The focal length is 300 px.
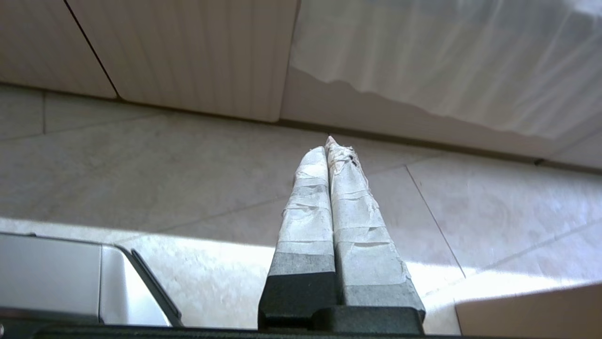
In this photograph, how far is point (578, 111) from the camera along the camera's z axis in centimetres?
72.4

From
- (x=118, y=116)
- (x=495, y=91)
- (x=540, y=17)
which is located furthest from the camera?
(x=118, y=116)

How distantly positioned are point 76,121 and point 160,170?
27.2 centimetres

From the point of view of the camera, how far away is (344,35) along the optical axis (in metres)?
0.585

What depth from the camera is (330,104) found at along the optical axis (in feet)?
2.548

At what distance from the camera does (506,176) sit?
943mm

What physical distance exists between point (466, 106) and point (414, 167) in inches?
9.24

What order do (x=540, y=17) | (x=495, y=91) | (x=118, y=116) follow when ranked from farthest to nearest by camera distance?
(x=118, y=116) → (x=495, y=91) → (x=540, y=17)

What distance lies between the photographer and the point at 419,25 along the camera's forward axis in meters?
0.555

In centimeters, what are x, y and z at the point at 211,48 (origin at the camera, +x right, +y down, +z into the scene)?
(-19.0, -25.6, 62.7)

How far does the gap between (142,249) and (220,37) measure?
493mm

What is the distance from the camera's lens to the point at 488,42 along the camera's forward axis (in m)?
0.576

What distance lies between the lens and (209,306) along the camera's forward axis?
0.648 m

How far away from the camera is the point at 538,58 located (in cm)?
60.0

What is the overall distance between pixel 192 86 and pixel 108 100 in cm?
29.5

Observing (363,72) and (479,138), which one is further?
(479,138)

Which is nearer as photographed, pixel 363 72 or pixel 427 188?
pixel 363 72

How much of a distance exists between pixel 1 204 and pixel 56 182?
4.34 inches

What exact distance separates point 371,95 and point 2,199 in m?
0.886

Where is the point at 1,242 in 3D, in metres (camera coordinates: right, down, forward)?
(-0.416, 0.097, 0.413)

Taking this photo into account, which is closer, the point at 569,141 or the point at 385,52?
the point at 385,52

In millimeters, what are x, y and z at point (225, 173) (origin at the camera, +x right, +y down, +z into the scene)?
(-205, 5, 799)

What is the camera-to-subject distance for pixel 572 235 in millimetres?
886
